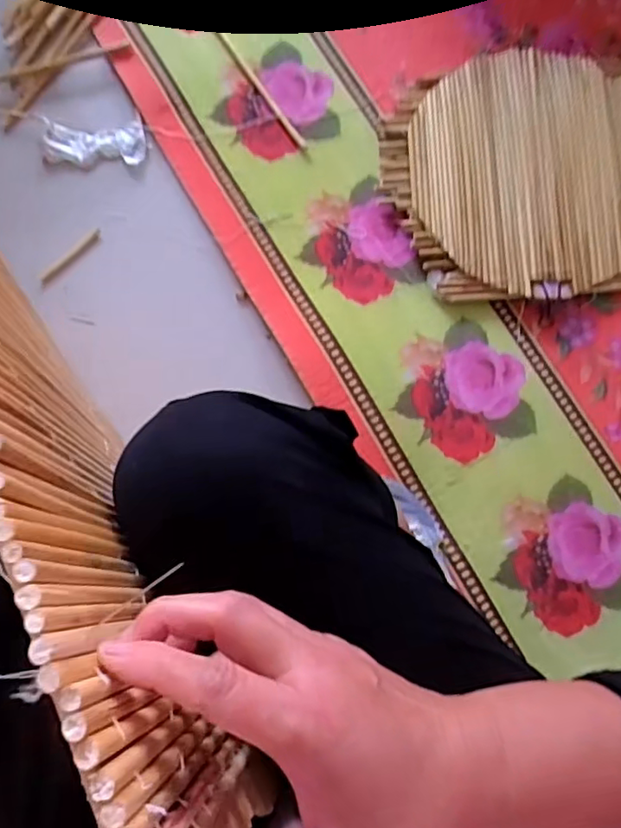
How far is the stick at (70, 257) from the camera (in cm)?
77.1
